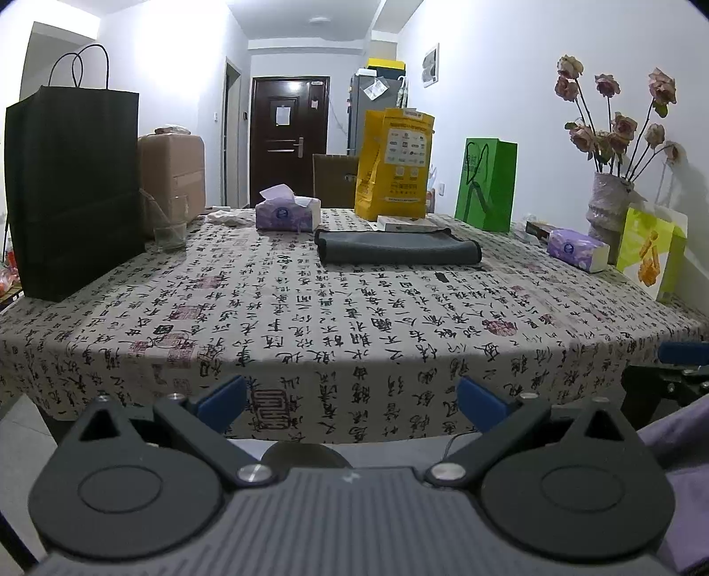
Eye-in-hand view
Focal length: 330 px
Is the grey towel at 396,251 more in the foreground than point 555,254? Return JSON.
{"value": true}
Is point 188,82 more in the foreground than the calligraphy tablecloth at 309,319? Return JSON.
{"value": false}
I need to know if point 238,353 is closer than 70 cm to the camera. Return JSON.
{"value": true}
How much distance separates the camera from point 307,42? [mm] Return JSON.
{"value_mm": 3693}
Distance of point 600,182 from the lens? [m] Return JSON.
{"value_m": 0.661}
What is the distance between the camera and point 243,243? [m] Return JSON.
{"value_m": 0.625}
